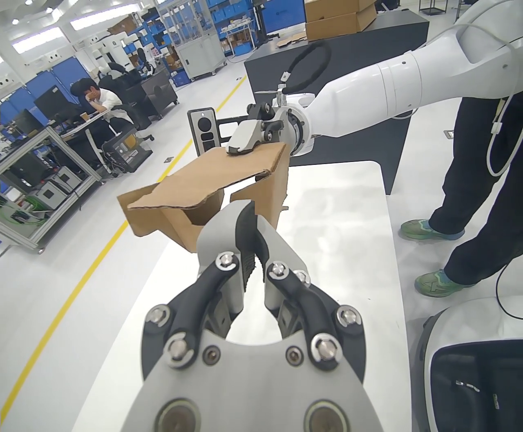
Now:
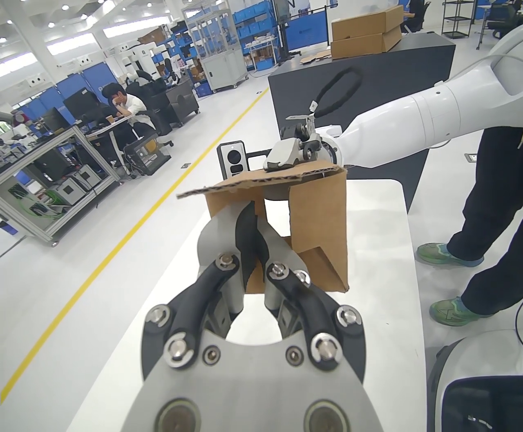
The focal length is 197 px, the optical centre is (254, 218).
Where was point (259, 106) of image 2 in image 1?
[240, 93]
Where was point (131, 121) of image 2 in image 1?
[107, 117]
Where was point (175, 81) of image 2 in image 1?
[150, 71]
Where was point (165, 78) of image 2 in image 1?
[140, 69]
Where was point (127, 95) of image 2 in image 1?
[101, 90]
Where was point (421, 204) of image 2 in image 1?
[402, 184]
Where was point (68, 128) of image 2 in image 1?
[41, 130]
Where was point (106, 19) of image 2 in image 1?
[72, 11]
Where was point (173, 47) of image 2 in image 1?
[146, 35]
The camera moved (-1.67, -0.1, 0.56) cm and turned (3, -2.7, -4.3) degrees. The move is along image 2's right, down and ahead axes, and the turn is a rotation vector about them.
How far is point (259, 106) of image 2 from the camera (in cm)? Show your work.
Same point in image 1: (240, 93)
Lens distortion: small
With the camera's turn undone = (240, 93) rotated by (-3, 2.7, 4.3) degrees = (258, 107)
Disparity in x = 258 - 259 = -1 px, too small to triangulate
Depth by eye ≈ 339.6 cm
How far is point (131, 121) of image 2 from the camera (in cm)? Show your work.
Same point in image 1: (107, 117)
Lens distortion: too large to triangulate
Depth by eye ≈ 261.2 cm
